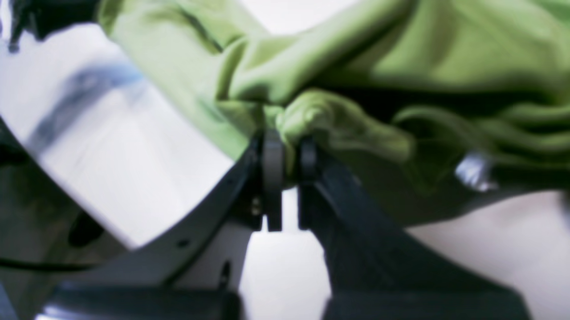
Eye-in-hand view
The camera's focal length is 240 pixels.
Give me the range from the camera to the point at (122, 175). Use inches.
11.2 inches

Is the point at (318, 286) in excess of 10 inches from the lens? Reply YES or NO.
NO

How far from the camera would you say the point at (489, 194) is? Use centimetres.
17.7 centimetres

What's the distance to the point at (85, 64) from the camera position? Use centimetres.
38.6 centimetres

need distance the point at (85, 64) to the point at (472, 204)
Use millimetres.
535 millimetres

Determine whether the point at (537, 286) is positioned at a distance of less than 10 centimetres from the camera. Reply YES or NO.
NO

